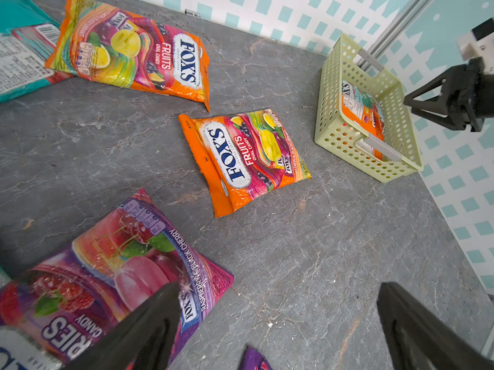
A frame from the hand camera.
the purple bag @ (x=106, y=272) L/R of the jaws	left
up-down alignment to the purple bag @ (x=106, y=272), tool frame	down 4.5 cm
